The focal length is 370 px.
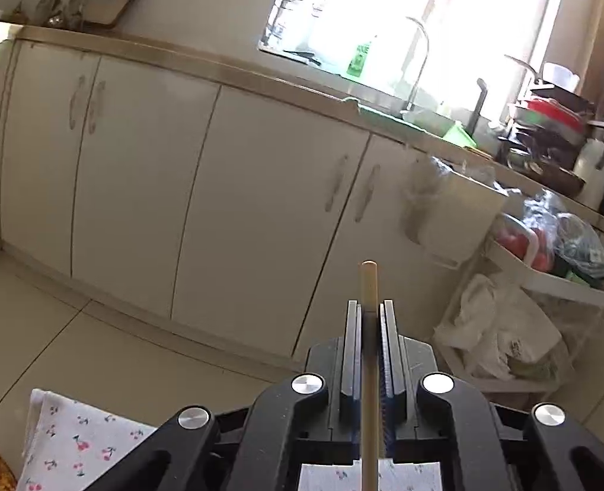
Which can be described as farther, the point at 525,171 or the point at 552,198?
the point at 525,171

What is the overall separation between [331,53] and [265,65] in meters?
0.26

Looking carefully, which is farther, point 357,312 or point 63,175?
point 63,175

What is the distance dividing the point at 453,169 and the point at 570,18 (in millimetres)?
1180

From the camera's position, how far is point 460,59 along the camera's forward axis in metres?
1.25

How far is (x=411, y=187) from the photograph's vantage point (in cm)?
80.7

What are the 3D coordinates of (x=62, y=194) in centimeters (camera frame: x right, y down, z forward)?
(-71.1, -13.1, 89.7)

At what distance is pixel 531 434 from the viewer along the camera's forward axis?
58mm

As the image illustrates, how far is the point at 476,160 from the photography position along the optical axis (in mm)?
769

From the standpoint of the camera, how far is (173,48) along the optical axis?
116.0 cm

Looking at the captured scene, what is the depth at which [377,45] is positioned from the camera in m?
1.25

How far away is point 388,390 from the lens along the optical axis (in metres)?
0.08

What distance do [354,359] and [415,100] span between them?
129.0 cm

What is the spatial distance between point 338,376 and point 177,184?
867 mm

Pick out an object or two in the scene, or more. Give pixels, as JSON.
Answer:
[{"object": "wooden chopstick", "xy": [368, 487]}, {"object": "cherry-print tablecloth", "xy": [70, 439]}]

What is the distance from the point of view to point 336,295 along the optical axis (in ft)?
3.11

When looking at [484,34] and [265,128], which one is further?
[484,34]

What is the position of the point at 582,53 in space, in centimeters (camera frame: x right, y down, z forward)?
(117.9, -82.9, 106.3)
